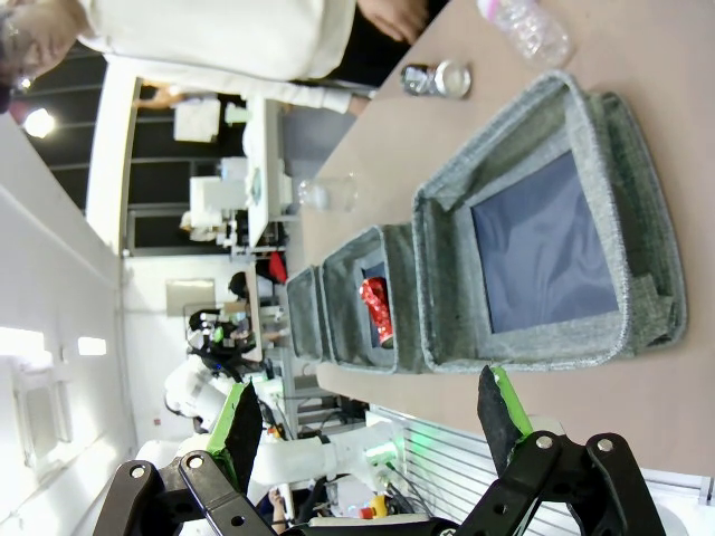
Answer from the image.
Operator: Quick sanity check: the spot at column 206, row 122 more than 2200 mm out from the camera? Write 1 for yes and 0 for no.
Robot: 1
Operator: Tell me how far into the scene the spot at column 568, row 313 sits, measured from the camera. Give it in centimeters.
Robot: 35.6 cm
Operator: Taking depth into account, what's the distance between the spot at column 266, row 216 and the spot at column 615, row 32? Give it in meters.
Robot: 1.937 m
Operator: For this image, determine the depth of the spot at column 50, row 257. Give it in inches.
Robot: 110.0 in
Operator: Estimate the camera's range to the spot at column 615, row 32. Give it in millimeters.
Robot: 264 mm
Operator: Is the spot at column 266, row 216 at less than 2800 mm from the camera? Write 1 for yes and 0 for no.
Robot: 1
